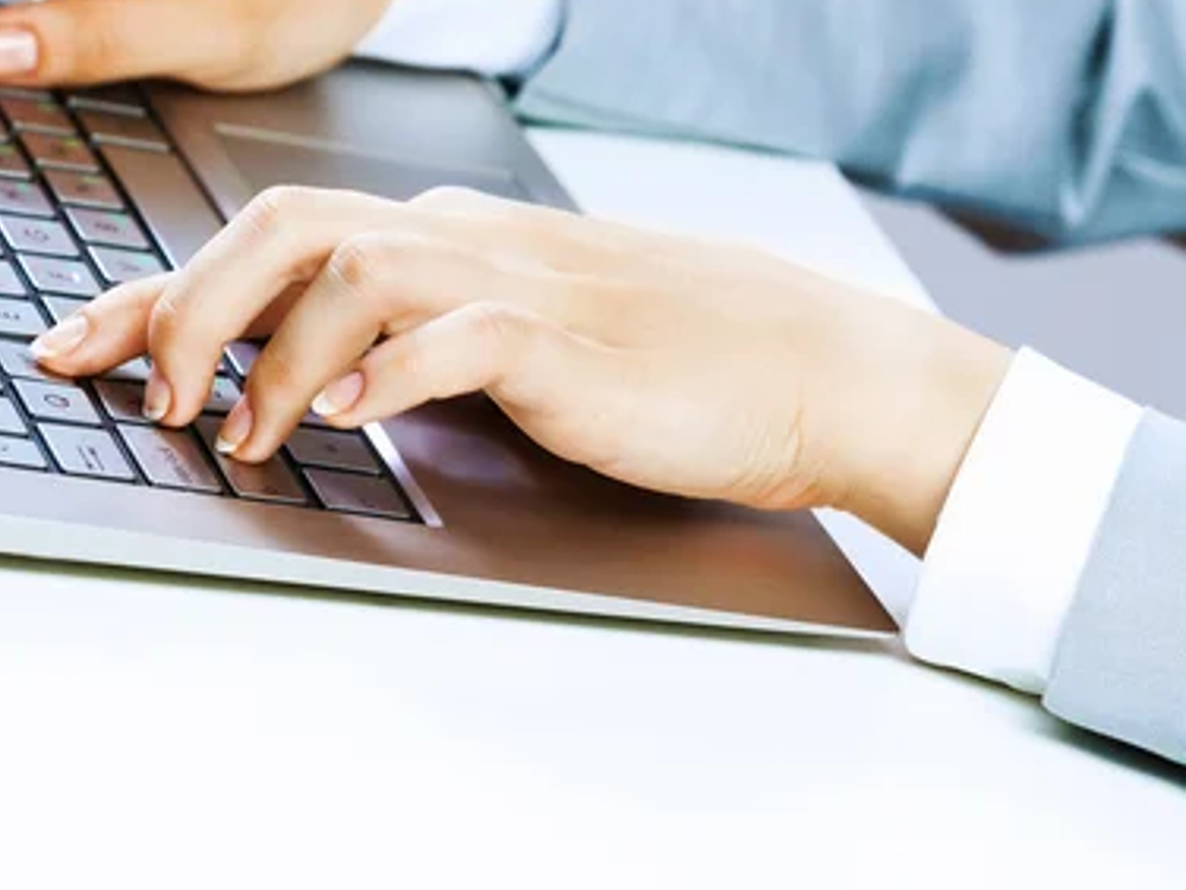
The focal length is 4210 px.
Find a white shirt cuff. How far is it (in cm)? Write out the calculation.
Location: (1020, 525)
Opposite edges: (966, 670), (1077, 377)
Span in the image = √((1077 − 966)² + (670 − 377)²) = 313 px
Actual span ≈ 6.3 cm
Distance = focal length × actual span ÷ span in the image = 4210 × 6.3 ÷ 313 = 84.7 cm
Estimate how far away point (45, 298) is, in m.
0.83
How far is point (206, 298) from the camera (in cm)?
80.6
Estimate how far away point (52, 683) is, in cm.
73.6
